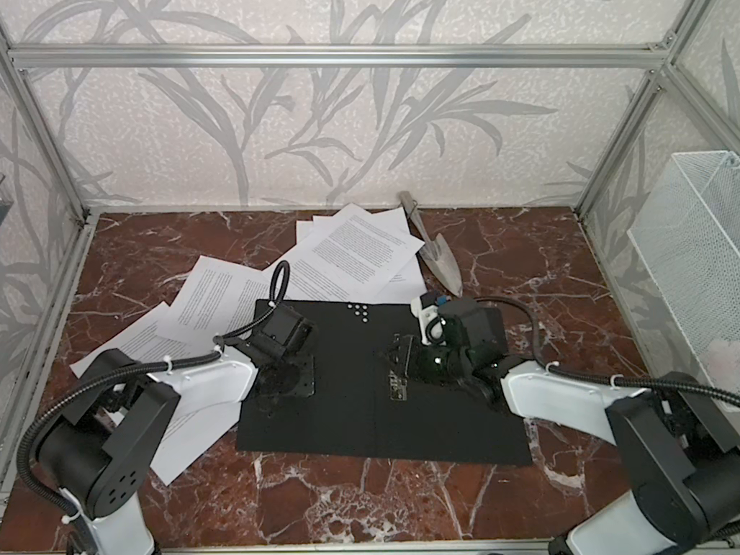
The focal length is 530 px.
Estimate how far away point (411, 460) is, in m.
0.873
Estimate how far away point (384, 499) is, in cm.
83.8
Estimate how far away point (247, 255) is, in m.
1.156
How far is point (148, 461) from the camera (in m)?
0.504
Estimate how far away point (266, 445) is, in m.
0.891
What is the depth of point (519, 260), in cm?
116.1
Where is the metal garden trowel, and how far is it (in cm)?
(435, 248), 116.1 cm
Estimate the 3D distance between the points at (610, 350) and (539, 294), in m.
0.165
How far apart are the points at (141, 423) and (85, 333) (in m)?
0.620
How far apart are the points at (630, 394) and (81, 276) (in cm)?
100.1
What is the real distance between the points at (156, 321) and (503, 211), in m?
0.815
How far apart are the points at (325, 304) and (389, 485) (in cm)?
35.9
